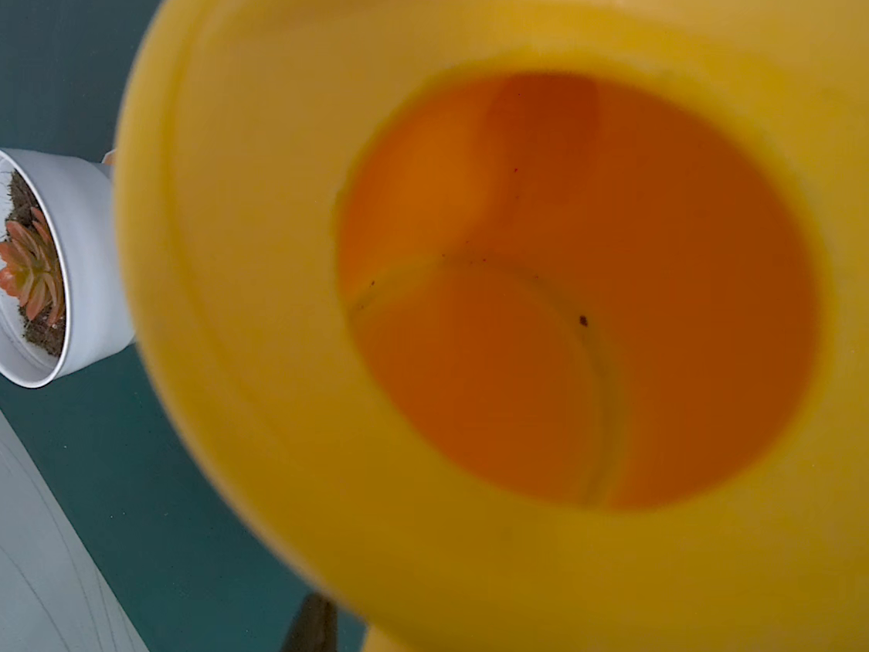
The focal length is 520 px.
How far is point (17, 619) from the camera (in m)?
0.54
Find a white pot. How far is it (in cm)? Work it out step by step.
Position in the image: (67, 181)
Edge pixels: (19, 150), (52, 380)
Size in the image = √((52 - 19)² + (380 - 150)²) = 232 px
Actual size ≈ 13.2 cm
Depth = focal length × actual size / size in the image = 520 × 13.2 / 232 = 29.6 cm
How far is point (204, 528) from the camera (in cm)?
44.8
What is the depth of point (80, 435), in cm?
53.3
